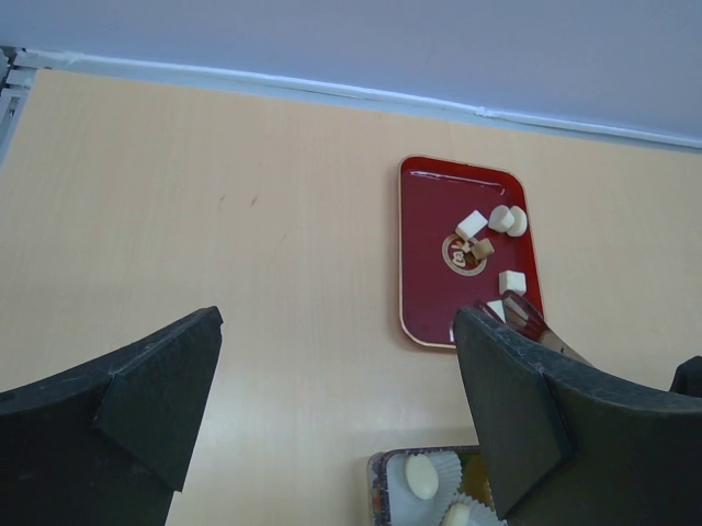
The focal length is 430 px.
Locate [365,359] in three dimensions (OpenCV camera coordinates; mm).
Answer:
(12, 90, 424)

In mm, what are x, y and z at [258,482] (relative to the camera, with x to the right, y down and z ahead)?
(-81, 180, 359)

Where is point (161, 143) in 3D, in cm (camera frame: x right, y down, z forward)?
(-21.5, -14.1, 47.6)

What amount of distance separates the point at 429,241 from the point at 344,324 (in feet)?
0.472

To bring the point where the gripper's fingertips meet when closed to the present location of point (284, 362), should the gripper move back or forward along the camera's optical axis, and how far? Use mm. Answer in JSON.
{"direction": "forward", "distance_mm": 256}

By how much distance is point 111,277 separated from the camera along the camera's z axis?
403 millimetres

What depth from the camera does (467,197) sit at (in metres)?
0.535

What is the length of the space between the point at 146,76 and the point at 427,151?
36.3cm

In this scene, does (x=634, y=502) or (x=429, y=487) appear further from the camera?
(x=429, y=487)

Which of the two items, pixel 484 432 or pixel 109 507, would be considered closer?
pixel 109 507

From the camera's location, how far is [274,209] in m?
0.471

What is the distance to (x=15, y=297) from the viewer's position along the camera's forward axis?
37.8 centimetres

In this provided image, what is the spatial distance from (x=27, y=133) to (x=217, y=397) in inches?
13.65

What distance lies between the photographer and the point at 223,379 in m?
0.388

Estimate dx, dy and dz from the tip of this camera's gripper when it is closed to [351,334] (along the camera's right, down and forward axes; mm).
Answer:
(3, 50, 282)

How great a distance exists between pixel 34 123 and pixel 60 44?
12.5 centimetres

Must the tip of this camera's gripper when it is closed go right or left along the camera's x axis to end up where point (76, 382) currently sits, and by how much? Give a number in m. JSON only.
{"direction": "left", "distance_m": 0.048}

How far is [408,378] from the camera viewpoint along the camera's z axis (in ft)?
1.399

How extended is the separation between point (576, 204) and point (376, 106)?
0.301 metres

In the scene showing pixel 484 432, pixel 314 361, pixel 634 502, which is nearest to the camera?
pixel 634 502

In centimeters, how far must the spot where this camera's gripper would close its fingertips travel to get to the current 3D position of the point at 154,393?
6.5

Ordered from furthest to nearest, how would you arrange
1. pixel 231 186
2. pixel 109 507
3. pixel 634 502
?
pixel 231 186 → pixel 109 507 → pixel 634 502

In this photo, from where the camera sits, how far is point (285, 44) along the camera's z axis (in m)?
0.521

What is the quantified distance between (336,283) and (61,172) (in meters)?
0.304

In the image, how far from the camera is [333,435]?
38.9 cm

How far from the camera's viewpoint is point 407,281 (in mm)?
467
